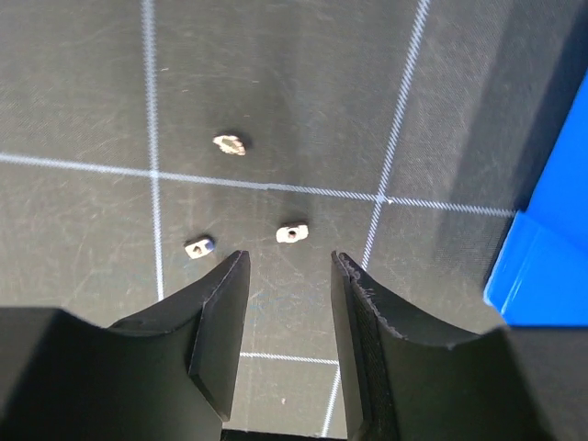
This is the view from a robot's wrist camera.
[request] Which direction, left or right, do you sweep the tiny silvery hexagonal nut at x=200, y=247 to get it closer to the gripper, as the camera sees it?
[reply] Right.
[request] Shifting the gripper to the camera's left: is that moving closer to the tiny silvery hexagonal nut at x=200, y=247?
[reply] Yes.
